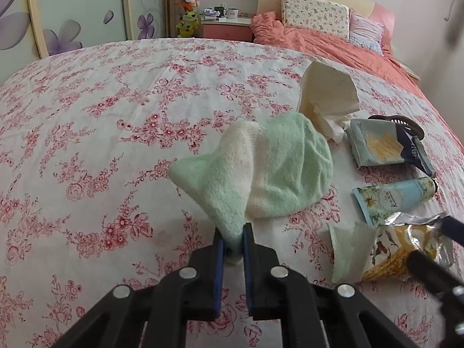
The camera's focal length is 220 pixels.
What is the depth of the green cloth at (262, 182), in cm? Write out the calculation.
Actual size: about 6.4 cm
Opposite edges: (228, 128), (284, 215)
Size in the image = sqrt((284 - 228)^2 + (215 - 128)^2) = 103 px
Depth = focal length * actual size / size in the image = 220 * 6.4 / 103 = 13.7 cm
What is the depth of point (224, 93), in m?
0.23
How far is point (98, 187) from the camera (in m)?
0.14
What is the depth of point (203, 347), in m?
0.09
